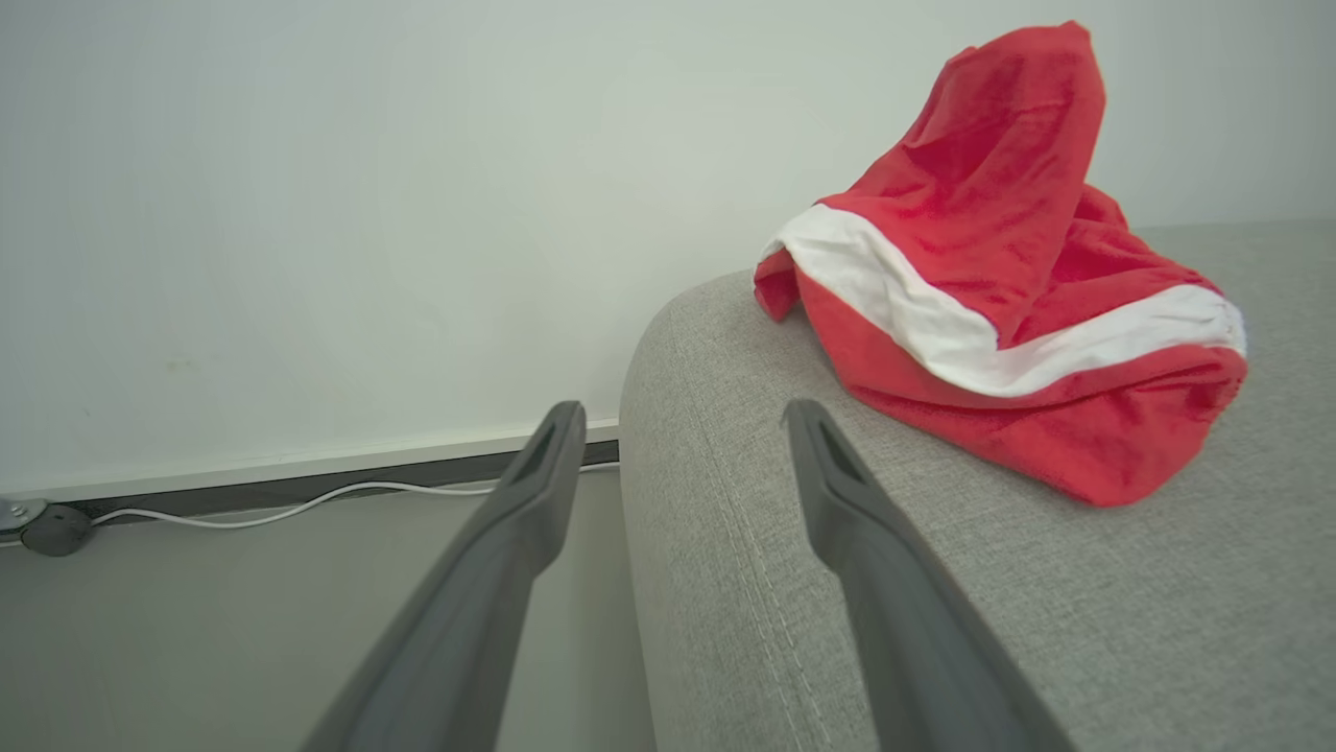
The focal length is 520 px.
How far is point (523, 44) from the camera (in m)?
0.381
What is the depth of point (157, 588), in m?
0.512
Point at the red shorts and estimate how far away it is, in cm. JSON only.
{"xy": [1001, 312], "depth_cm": 17.6}
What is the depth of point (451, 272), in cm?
48.8
